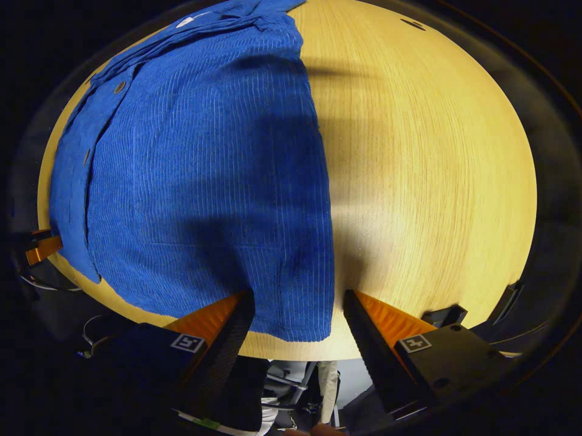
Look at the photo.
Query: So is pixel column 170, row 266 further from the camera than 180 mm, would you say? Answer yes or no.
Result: No
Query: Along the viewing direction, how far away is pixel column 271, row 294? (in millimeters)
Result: Approx. 123 mm
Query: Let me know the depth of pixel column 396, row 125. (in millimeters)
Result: Approx. 114 mm
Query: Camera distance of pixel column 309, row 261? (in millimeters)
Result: Approx. 116 mm
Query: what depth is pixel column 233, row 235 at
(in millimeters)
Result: Approx. 120 mm
